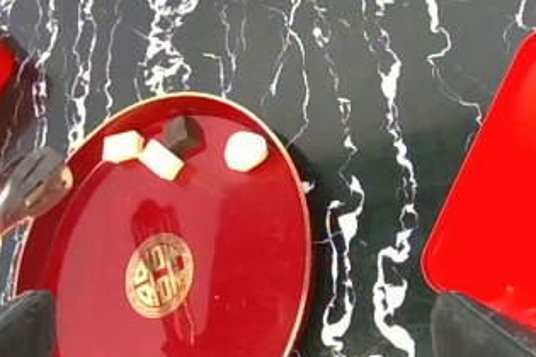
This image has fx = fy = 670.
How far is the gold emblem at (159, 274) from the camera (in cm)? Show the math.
Physical size ≈ 7.0 cm
Edges: (159, 233), (159, 317)
Size in pixels = 317 − 233 = 84 px
Depth = focal length × physical size / size in pixels = 670 × 7.0 / 84 = 55.8 cm
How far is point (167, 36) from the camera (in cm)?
62.4
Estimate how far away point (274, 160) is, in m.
0.504
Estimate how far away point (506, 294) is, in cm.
40.0
